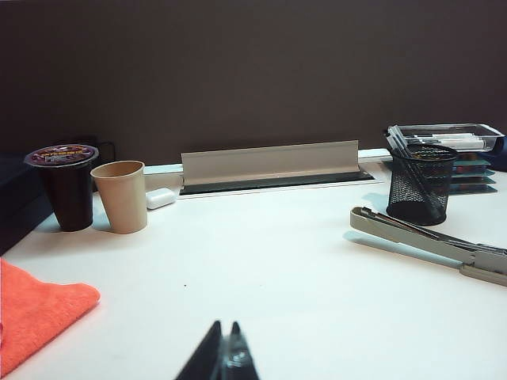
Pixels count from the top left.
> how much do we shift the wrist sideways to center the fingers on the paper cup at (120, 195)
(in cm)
Left by 18.8 cm
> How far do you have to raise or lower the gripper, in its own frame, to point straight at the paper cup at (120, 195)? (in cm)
Down by 16.9 cm
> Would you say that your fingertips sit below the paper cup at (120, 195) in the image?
Yes
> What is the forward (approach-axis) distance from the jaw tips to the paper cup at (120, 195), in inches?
Approx. 14.5 in
